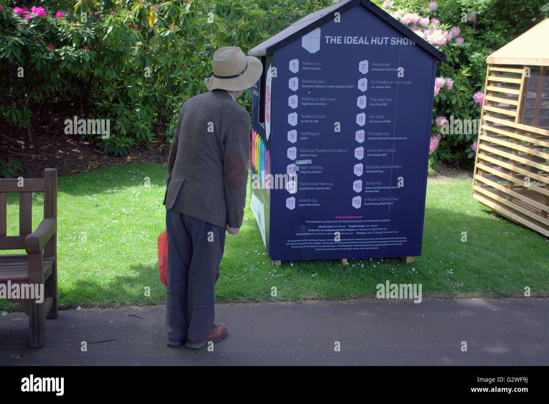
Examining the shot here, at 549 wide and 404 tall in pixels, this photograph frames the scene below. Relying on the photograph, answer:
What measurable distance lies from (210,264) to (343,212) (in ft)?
6.62

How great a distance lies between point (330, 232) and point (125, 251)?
2.28 metres

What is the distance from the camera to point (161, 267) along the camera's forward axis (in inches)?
152

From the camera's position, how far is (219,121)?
3.42 metres

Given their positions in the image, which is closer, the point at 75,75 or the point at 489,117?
the point at 489,117

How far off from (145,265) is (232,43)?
20.7 feet

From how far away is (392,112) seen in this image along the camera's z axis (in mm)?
5062

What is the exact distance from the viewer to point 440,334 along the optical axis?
4137mm

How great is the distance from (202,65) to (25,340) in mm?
7355

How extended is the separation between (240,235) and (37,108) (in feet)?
22.2

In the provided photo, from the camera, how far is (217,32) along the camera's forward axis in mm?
10039

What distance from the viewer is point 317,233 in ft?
17.2

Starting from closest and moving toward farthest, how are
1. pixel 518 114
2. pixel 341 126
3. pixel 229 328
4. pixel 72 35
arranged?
pixel 229 328, pixel 341 126, pixel 518 114, pixel 72 35

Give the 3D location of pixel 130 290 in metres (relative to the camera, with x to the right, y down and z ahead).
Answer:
(-1.33, 0.82, 4.71)

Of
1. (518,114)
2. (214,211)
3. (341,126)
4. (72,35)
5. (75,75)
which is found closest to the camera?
(214,211)

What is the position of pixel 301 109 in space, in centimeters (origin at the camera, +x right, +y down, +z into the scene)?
(26, -89, 493)

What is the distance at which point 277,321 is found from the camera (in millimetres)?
4297

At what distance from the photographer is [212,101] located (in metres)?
3.48

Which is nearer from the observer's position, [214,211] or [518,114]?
[214,211]

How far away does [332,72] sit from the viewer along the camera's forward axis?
4.90 m

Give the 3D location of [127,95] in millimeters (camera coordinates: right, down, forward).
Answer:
(-3064, -2220, 10641)

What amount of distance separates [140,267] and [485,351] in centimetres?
333
